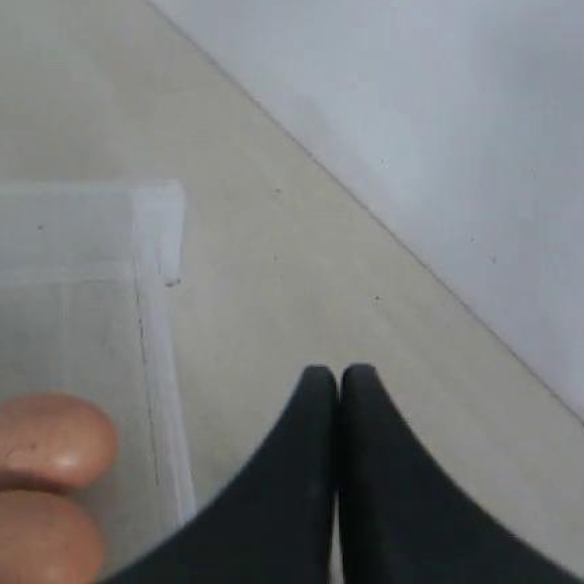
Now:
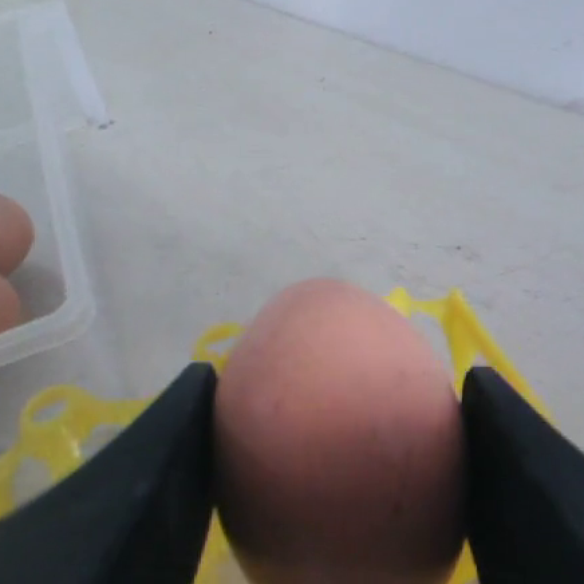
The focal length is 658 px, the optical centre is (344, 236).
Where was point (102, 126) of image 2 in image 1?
[169, 284]
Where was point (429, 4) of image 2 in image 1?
[498, 279]
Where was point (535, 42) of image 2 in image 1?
[581, 366]
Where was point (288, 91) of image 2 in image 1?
[349, 304]
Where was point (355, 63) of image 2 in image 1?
[412, 290]
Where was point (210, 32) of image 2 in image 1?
[282, 190]
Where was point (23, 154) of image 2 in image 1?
[90, 298]
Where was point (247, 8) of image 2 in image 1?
[318, 170]
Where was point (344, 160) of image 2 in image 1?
hidden
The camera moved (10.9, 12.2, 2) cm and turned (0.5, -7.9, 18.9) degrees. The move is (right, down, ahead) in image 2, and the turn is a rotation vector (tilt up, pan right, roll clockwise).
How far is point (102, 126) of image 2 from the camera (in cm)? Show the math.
Same point in image 1: (169, 284)
Lens distortion: small
Without the rotation = (169, 284) rotated by (-0.5, 7.9, -18.9) degrees = (287, 327)
Parallax in y = 327 - 126 = 201 px
Pixels from centre = 327 - 236 = 91 px
Depth = (focal length * move down - pixels from centre * move ahead) / parallax = (658 * 12.2 - 91 * 2) / 201 = (8027.6 - 182) / 201 = 7845.6 / 201 = 39.0 cm
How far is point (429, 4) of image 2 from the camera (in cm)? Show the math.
Same point in image 1: (498, 279)
Lens distortion: small
Without the rotation = (498, 279) rotated by (-0.5, 7.9, -18.9) degrees = (603, 217)
Parallax in y = 217 - 4 = 213 px
Pixels from centre = 217 - 236 = -19 px
Depth = (focal length * move down - pixels from centre * move ahead) / parallax = (658 * 12.2 - (-19) * 2) / 213 = (8027.6 - (-38)) / 213 = 8065.6 / 213 = 37.9 cm
